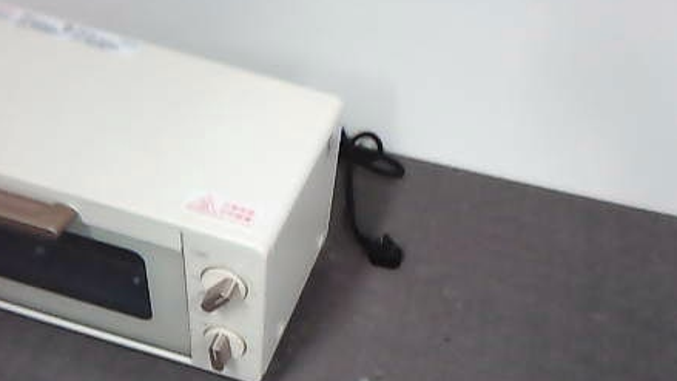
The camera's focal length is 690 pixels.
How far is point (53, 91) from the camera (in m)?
0.567
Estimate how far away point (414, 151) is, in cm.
92.3
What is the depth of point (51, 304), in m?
0.617
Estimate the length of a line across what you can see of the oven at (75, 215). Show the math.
Real size ≈ 26.6 cm
Opposite edges: (46, 321), (127, 37)
Size in pixels = √((127 − 46)² + (321 − 37)²) = 295 px
